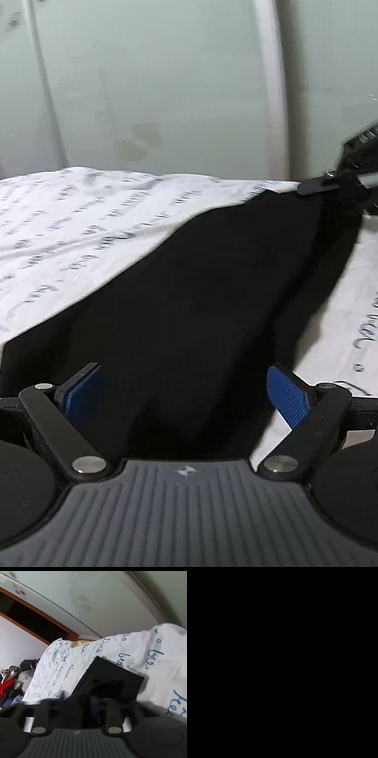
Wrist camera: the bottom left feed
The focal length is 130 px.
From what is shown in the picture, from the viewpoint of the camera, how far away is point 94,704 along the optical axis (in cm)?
9.2

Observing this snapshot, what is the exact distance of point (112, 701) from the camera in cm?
9.2

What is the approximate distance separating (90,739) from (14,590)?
1.607 meters

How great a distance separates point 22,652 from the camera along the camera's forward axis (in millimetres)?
2445

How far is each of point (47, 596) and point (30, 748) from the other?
38.81 inches

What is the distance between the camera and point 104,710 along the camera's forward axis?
82mm

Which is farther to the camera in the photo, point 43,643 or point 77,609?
point 43,643

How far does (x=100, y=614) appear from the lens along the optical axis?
0.687 m

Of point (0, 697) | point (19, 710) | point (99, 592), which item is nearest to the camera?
point (19, 710)

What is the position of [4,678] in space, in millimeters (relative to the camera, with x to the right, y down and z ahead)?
(-1673, 260, 2013)

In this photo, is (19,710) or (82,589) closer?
(19,710)

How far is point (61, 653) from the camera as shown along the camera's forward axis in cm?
34.8

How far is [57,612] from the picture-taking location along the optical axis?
112.6 centimetres

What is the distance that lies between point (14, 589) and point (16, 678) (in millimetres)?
1785

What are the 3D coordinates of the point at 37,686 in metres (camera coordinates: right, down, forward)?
(-0.208, 0.082, 0.444)

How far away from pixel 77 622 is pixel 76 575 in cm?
74.6

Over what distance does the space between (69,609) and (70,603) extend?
12.4cm

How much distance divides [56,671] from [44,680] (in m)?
0.100

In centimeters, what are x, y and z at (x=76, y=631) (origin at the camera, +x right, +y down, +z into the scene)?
(-22.1, -43.8, 167.8)

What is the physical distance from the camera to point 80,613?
2.758ft

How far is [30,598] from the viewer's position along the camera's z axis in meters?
1.093

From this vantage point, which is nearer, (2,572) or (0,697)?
(2,572)

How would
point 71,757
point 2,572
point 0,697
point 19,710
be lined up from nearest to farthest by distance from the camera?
point 71,757
point 19,710
point 2,572
point 0,697
